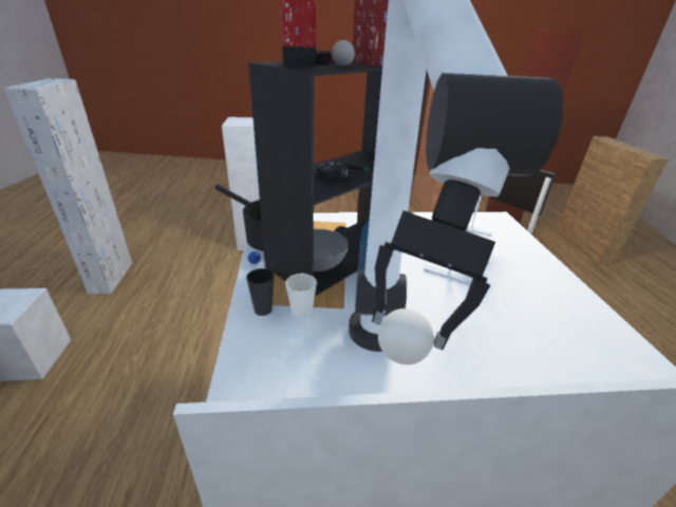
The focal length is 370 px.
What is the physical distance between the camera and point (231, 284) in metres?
2.397

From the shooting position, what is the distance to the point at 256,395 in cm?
76.9

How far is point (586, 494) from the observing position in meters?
0.887

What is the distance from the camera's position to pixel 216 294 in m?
2.308

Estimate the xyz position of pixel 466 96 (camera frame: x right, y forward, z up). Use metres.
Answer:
(0.129, 0.366, 0.157)

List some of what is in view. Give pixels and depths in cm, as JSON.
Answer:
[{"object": "cup", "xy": [262, 290], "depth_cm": 92.3}, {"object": "ball", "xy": [342, 53], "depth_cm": 83.5}]

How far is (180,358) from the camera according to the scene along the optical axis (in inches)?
73.17

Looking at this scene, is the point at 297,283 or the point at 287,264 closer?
the point at 297,283

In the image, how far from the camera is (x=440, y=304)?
1.048 metres

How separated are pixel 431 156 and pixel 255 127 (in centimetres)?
63.9

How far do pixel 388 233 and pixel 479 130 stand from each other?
411mm

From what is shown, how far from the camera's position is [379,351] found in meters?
0.880

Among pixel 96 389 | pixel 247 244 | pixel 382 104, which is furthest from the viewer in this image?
pixel 96 389

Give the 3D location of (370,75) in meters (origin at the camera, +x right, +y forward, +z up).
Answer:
(0.102, 1.159, 0.565)

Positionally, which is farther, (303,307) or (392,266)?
(303,307)

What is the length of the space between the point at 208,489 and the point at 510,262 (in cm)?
109.4

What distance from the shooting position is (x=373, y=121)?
1.215m

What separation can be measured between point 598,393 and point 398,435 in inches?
14.64
